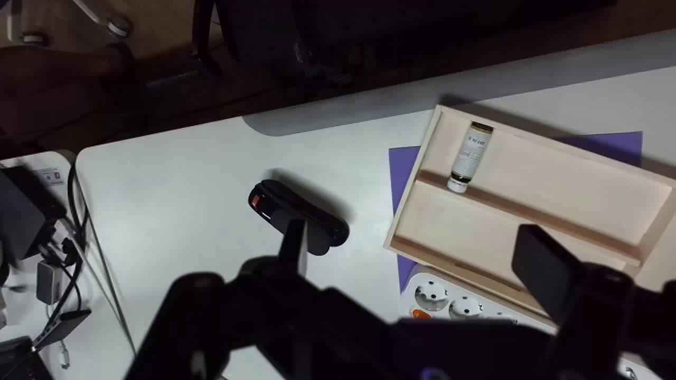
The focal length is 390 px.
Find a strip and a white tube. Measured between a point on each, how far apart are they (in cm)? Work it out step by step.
Strip: pixel (410, 305), depth ≈ 47.7 cm
White tube: pixel (472, 151), depth ≈ 39.4 cm
Gap in the image plane ≈ 18.8 cm
Depth gap = 47.7 - 39.4 = 8.3 cm
Total distance = √(gap in the image plane² + depth gap²) = √(18.8² + 8.3²) = 20.6 cm
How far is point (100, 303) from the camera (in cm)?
66.5
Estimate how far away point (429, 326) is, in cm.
9.5
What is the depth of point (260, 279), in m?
0.111
